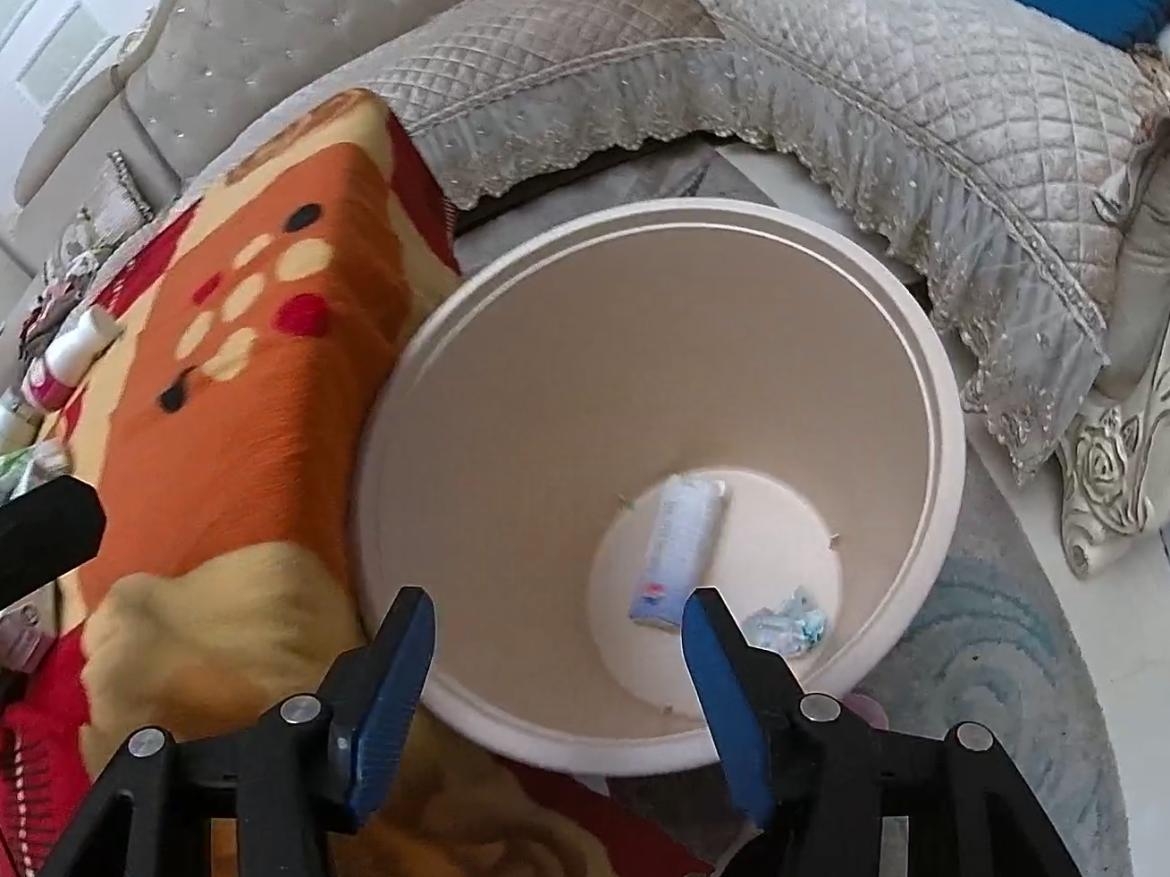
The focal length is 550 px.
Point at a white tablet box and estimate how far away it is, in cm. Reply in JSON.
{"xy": [679, 552], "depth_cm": 42.0}
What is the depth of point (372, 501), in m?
0.25
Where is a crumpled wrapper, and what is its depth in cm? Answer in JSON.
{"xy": [795, 618], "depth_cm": 36.5}
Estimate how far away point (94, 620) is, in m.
0.17
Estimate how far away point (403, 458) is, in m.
0.27
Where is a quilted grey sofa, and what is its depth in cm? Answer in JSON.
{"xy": [856, 61], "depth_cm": 45.3}
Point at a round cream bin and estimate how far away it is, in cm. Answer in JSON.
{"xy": [938, 400], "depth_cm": 15.7}
